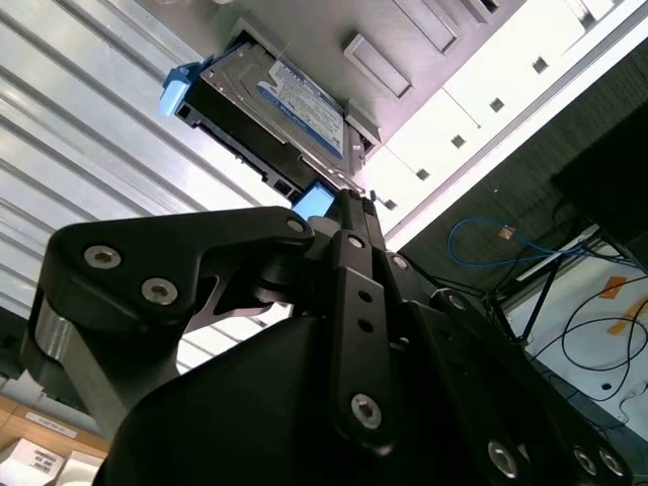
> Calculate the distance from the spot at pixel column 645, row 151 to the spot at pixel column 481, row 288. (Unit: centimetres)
Close to 64.8 centimetres.
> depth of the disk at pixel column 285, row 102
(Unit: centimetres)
The disk at pixel column 285, row 102 sits about 21.3 centimetres away.
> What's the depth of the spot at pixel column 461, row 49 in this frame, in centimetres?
Estimated at 28.8 centimetres.
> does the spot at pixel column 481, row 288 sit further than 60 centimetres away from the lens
Yes
